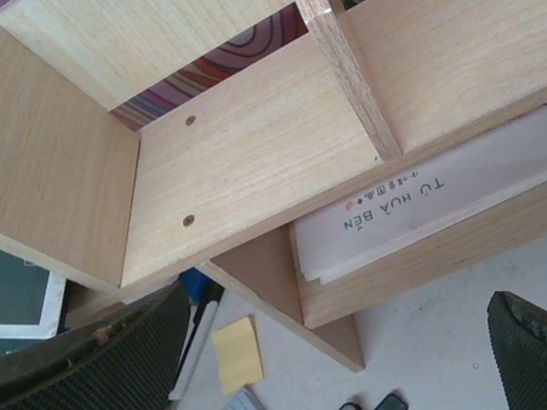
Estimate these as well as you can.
To reach the yellow note, the hand has to go left.
For the fingertips to be even with the bookshelf located at (491, 32), the arm must advance 17 cm.
The left/right gap between the gripper fingers and the bookshelf located at (491, 32) measures 8 cm right.
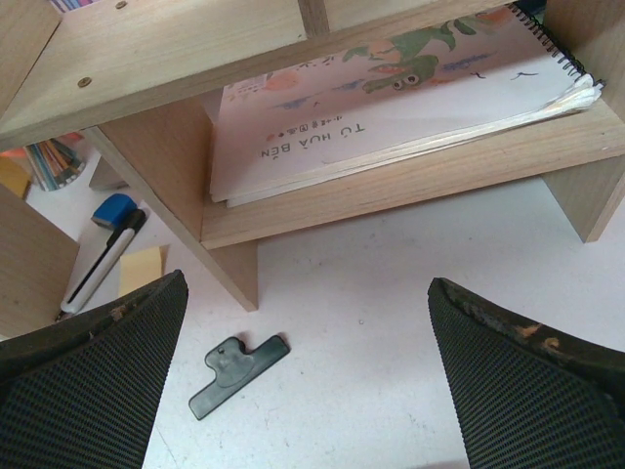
To reach the shelf board located at (591, 136), the hand has to go right.
For the fingertips to be even with the spiral notebook, the arm must advance 20 cm.
The left/right gap between the gripper fingers and the spiral notebook measures 8 cm right.
